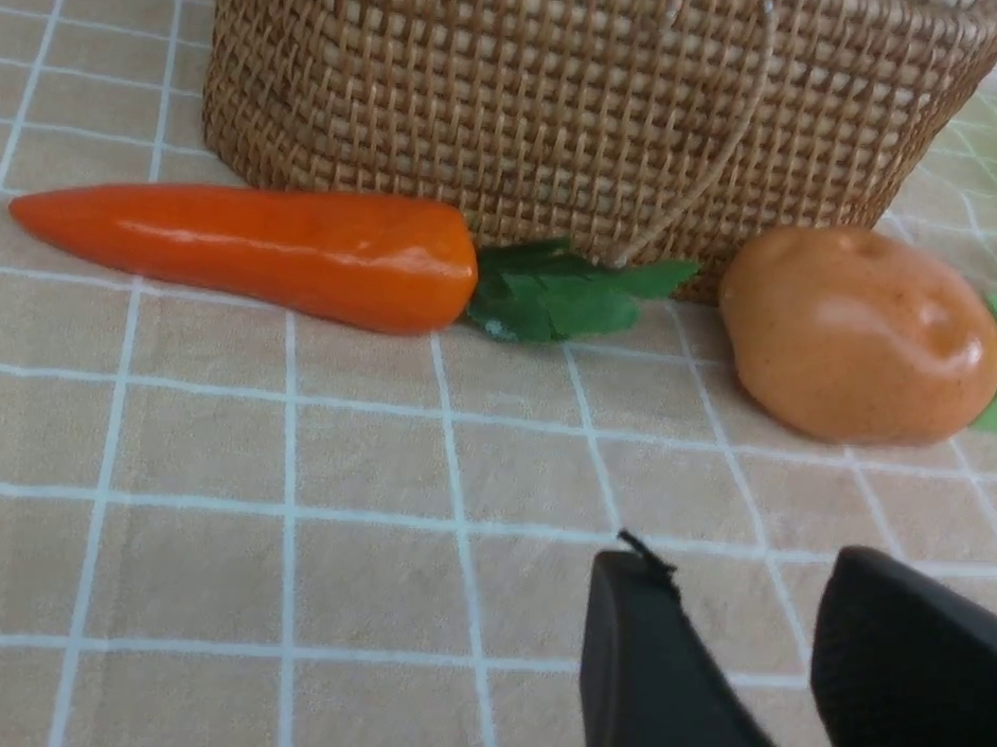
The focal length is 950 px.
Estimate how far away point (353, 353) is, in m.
0.321
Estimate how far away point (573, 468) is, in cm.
31.2
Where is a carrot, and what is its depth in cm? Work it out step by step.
Location: (367, 261)
Edge pixels: (11, 214), (643, 297)
Size in the image = √((643 - 11)² + (297 - 214)²) = 637 px
True size ≈ 21.0 cm
Distance from the camera = focal length × true size / size in the image = 950 × 21.0 / 637 = 31.3 cm
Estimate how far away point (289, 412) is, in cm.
29.5
